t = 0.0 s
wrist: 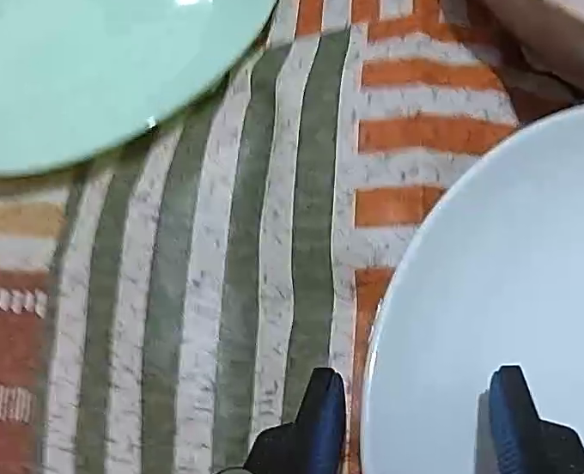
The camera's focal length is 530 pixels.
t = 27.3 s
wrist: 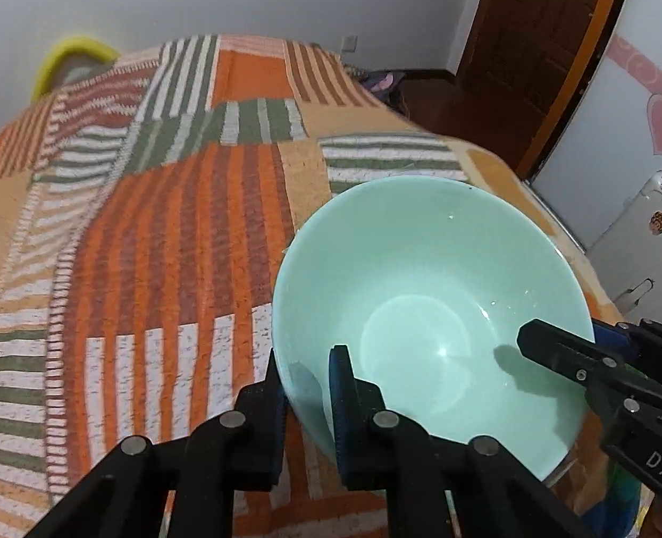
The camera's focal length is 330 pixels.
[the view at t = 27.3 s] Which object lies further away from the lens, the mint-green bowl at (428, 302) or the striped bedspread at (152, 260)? The striped bedspread
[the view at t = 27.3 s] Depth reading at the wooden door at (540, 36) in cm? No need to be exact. Approximately 113 cm
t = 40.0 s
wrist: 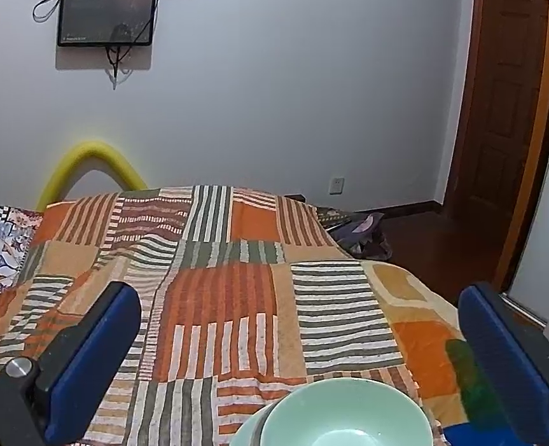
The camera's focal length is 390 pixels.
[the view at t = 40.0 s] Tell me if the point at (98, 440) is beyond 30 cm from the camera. Yes
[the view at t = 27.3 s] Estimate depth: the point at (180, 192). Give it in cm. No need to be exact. Approximately 22 cm
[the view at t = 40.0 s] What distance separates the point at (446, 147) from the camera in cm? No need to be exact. Approximately 240 cm
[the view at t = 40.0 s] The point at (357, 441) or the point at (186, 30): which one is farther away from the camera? The point at (186, 30)
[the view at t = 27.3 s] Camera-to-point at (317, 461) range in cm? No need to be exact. Approximately 15 cm
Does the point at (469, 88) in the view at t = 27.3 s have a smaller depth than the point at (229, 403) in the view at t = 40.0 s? No
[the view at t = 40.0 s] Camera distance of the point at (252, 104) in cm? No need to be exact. Approximately 176 cm
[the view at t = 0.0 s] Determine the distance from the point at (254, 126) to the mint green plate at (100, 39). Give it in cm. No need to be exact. Approximately 11 cm
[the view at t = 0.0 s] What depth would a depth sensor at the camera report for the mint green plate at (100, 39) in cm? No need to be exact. Approximately 22 cm
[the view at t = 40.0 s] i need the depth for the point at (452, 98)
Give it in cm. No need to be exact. Approximately 226 cm
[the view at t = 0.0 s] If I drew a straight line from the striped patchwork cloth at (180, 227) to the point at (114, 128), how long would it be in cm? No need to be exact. Approximately 5 cm
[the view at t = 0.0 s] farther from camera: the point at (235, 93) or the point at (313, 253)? The point at (235, 93)
